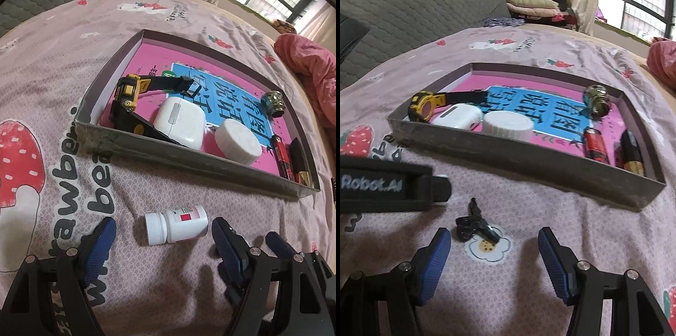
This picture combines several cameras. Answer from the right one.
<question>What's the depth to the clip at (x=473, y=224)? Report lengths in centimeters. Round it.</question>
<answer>13 centimeters or so.</answer>
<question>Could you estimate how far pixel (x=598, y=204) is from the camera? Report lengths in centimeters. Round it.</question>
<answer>14 centimeters, roughly.</answer>
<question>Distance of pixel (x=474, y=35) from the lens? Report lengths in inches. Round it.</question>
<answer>The depth is 24 inches.</answer>
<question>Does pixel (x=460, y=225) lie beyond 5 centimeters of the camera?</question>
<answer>Yes.</answer>
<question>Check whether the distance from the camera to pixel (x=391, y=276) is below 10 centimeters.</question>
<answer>Yes.</answer>
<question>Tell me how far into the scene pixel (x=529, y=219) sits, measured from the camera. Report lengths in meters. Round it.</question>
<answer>The camera is 0.14 meters from pixel (x=529, y=219).</answer>
